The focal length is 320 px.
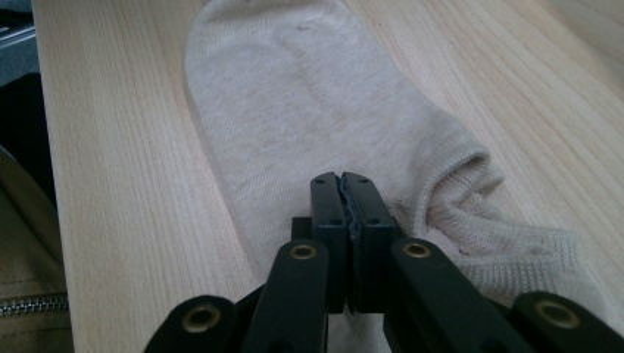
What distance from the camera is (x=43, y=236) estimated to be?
186mm

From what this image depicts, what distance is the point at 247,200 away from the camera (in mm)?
120

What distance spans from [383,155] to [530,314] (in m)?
0.078

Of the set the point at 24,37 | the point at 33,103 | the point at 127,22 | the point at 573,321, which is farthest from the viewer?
the point at 24,37

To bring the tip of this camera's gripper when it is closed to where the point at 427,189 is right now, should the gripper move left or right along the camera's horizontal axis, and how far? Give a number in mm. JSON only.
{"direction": "right", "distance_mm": 26}

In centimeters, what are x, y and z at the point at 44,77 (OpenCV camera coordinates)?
(-12.4, -4.6, 14.8)

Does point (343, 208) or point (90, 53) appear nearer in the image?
point (343, 208)

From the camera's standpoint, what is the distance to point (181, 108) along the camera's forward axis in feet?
0.448

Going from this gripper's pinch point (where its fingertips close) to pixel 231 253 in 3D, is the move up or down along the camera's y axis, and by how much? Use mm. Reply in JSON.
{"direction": "down", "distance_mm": 21}

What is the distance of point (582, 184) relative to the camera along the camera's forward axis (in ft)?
0.370

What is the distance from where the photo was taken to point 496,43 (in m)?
0.135

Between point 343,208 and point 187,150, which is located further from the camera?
point 187,150

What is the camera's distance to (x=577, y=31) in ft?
0.439

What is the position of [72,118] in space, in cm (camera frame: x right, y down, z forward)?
(-10.5, -2.5, 13.9)

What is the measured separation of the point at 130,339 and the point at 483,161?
0.128 meters

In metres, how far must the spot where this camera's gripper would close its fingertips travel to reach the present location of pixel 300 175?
0.017

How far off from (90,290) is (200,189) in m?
0.052

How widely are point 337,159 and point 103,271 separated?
0.095 metres

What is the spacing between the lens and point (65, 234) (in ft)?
0.398

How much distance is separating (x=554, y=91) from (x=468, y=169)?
2.56 inches

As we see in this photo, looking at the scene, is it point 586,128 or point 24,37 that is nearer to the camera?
point 586,128

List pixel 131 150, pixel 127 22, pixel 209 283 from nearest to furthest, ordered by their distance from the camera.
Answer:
pixel 209 283
pixel 131 150
pixel 127 22

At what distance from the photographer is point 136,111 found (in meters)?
0.138

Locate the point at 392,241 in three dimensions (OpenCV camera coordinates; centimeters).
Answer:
(1.7, 1.4, 6.9)

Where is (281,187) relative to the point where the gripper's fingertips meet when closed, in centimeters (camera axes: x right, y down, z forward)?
(-2.0, -0.2, 0.8)

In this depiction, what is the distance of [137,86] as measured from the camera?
0.142 m

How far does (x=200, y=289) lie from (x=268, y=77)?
88 millimetres
